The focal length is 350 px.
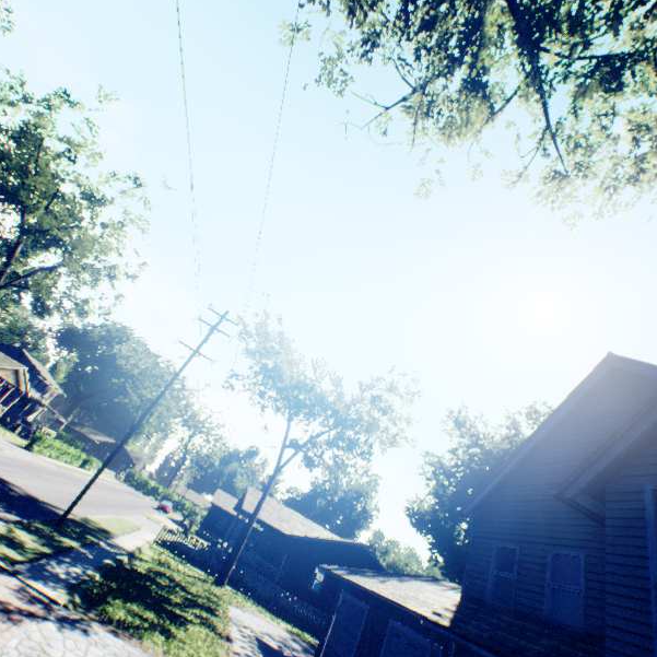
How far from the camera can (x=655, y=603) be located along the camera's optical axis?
5766 mm

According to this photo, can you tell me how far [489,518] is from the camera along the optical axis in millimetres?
11622

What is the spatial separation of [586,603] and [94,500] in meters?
31.5

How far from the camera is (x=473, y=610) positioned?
31.7 feet

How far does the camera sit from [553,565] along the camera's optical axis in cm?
899

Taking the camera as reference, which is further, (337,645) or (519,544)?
(337,645)

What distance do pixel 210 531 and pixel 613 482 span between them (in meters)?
56.6

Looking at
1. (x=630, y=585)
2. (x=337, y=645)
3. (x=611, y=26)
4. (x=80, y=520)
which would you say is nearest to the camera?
(x=611, y=26)

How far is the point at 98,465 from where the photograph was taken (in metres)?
53.9

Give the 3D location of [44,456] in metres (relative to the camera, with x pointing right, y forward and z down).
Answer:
(-29.83, 36.50, 13.41)

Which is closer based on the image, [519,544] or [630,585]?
[630,585]

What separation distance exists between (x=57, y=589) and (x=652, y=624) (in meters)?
12.2

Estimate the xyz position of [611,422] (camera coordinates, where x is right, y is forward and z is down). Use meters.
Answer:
(7.63, 9.51, 2.54)

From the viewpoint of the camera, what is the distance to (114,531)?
747 inches

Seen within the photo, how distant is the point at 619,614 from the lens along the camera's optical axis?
611 centimetres

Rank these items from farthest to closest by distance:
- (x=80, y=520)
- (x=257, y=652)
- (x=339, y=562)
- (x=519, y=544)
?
(x=339, y=562), (x=80, y=520), (x=257, y=652), (x=519, y=544)

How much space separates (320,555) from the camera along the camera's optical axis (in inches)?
1157

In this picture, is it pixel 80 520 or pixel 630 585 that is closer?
pixel 630 585

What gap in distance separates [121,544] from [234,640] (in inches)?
310

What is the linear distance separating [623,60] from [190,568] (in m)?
28.3

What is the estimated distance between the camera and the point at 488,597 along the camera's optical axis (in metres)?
10.1

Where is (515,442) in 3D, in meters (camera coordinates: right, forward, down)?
(21.48, 40.50, 13.08)

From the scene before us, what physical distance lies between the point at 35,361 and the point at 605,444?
78836 mm
